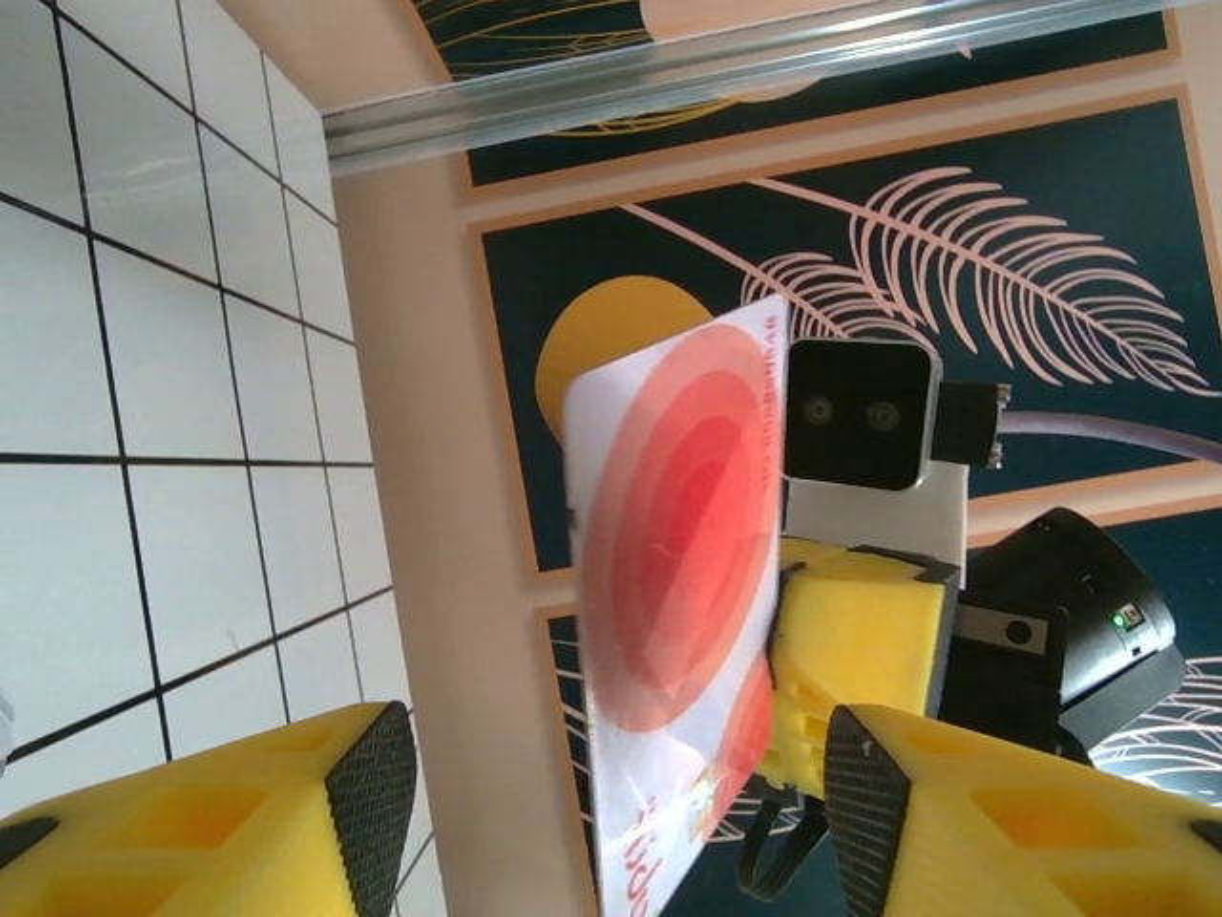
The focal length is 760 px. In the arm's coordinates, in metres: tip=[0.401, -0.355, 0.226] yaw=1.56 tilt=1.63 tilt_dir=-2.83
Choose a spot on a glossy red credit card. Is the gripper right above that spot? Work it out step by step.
Glossy red credit card: at (678, 593)
Spot straight below the gripper: (618, 738)
Offset right in the picture ≈ -0.014 m (measured in the arm's xy plane; from this camera angle, the point appears right of the landing spot)
Offset up in the picture ≈ 0.009 m
Picture right, in the arm's axes = (cos(yaw), sin(yaw)) = (cos(1.56), sin(1.56)) = (0.011, 1.000)
Picture up, in the arm's axes = (-sin(yaw), cos(yaw)) = (-1.000, 0.011)
Move = offset right × picture right + offset up × picture up = -0.014 × (0.011, 1.000) + 0.009 × (-1.000, 0.011) = (-0.009, -0.014) m
New position = tip + move = (0.401, -0.355) + (-0.009, -0.014) = (0.392, -0.369) m
Length of the move = √((-0.009)² + (-0.014)²) = 0.017 m
Lined up (within 0.02 m)? 0.017 < 0.02, so yes
